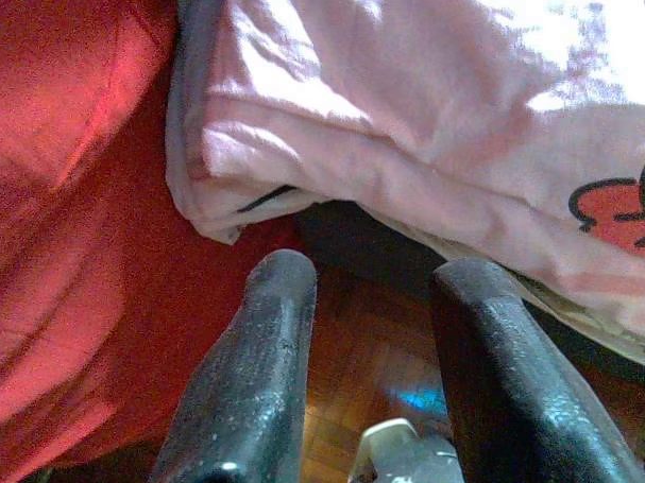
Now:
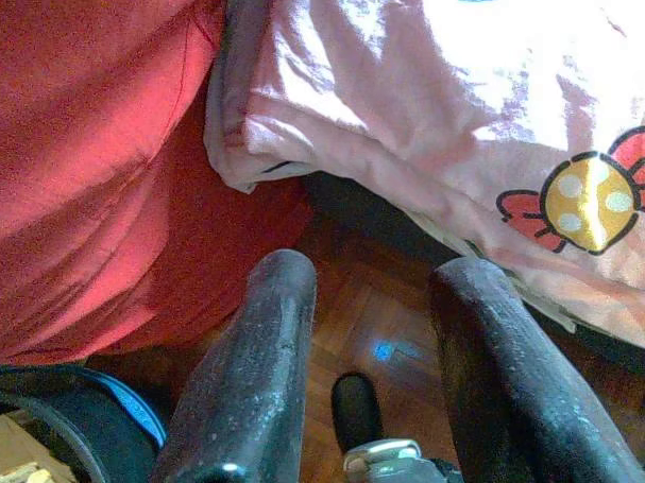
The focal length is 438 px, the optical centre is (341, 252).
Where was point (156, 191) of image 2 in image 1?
[102, 247]
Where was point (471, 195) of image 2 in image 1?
[530, 199]
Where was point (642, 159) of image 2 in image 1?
out of view
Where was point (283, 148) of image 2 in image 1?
[258, 164]
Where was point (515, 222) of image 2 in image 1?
[603, 229]
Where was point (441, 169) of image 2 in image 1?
[483, 166]
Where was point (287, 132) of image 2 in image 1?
[261, 140]
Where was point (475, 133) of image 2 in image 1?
[531, 103]
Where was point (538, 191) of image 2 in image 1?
[635, 178]
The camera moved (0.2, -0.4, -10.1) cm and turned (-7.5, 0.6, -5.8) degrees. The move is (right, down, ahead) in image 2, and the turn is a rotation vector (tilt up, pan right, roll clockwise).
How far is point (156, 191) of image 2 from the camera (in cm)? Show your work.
Same point in image 1: (102, 247)
Lens distortion: small
Without the rotation = (102, 247) rotated by (7.5, -0.6, 5.8) degrees = (97, 164)
Shift in x = 97 − 156 = -59 px
Pixels from centre = 97 − 341 = -244 px
Depth = (focal length × move right − pixels from centre × move ahead) ÷ shift = (438 × 0.2 − (-244) × (-10.1)) ÷ (-59) = (87.6 − 2464.4) ÷ (-59) = -2376.8 ÷ (-59) = 40.3 cm
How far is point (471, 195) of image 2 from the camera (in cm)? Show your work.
Same point in image 1: (530, 199)
Lens distortion: small
Without the rotation = (530, 199) rotated by (7.5, -0.6, 5.8) degrees = (536, 160)
Shift in x = 536 − 471 = 65 px
Pixels from centre = 536 − 341 = 195 px
Depth = (focal length × move right − pixels from centre × move ahead) ÷ shift = (438 × 0.2 − 195 × (-10.1)) ÷ 65 = (87.6 − (-1969.5)) ÷ 65 = 2057.1 ÷ 65 = 31.6 cm
